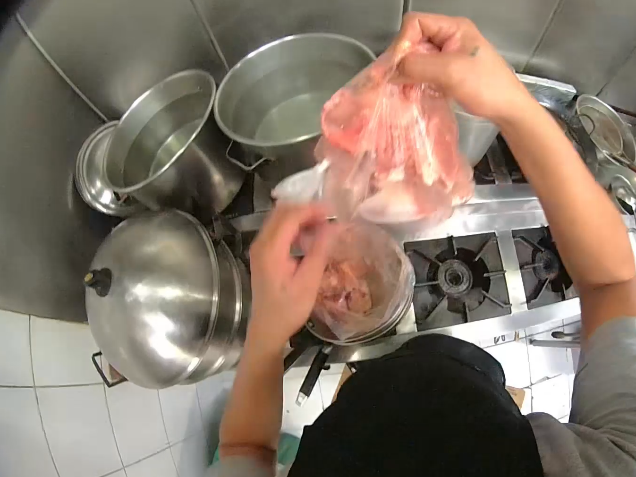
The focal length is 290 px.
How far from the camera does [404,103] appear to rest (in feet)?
0.76

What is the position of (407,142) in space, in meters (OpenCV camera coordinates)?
(0.082, -0.093, 0.255)

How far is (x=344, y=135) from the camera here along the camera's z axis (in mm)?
270

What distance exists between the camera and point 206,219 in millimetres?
782

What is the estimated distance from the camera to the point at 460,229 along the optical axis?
2.661 feet

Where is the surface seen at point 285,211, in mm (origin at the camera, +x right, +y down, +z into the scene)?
(-33, -27, 289)

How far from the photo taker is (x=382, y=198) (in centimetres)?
31.2

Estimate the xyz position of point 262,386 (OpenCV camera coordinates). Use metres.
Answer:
(-0.070, 0.166, 0.298)

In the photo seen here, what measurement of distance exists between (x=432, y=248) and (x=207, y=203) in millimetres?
660

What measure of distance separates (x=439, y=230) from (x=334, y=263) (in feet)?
1.22

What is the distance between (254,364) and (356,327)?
1.191ft

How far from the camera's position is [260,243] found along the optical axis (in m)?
0.28

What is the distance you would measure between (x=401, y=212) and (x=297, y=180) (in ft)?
0.40

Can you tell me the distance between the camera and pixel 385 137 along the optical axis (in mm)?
260

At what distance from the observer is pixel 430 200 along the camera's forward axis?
0.28m

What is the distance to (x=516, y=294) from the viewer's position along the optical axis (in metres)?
0.71
